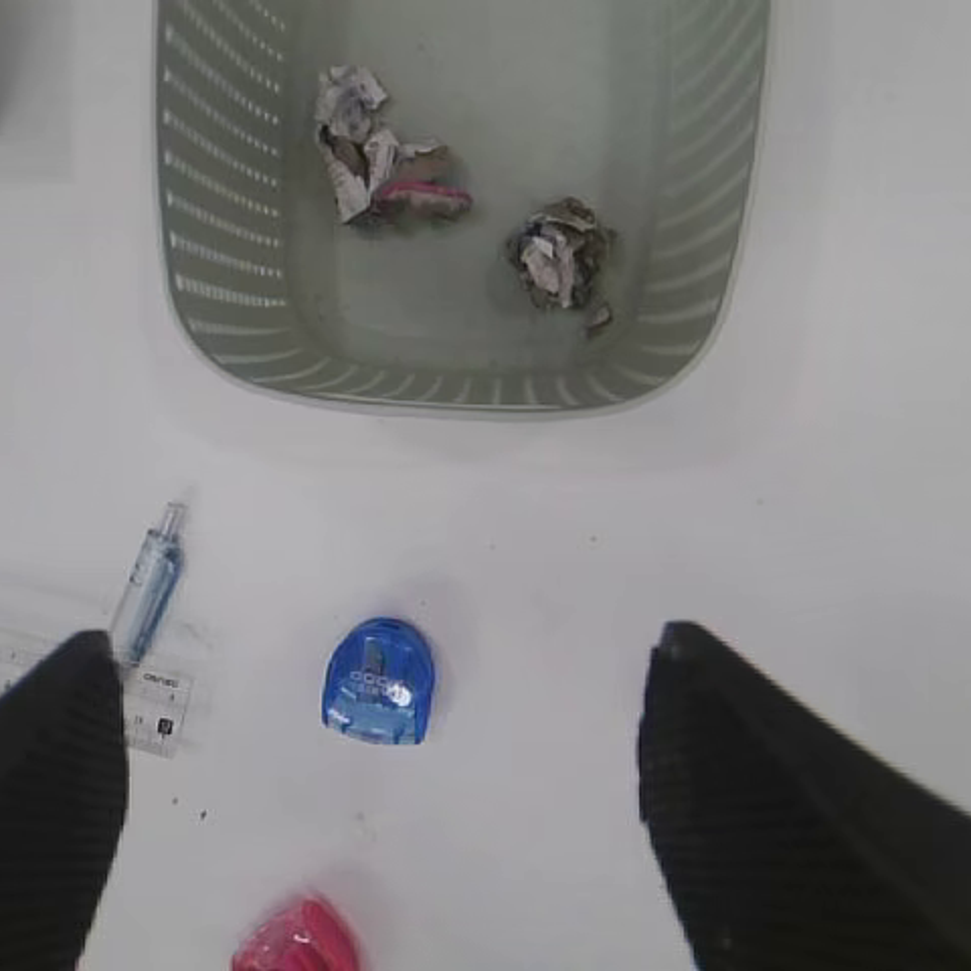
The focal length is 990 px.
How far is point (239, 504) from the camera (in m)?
0.359
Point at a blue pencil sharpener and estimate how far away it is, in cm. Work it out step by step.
Location: (379, 682)
Endpoints: (369, 740), (391, 619)
Apparent size = √((391 - 369)² + (740 - 619)²) = 123 px
Real size ≈ 4.1 cm
Distance from the camera = focal length × real size / apparent size = 990 × 4.1 / 123 = 33.0 cm
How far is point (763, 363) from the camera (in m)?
0.332
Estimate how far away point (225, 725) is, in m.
0.360
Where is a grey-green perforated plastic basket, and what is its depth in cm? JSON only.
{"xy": [609, 102], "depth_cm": 33.5}
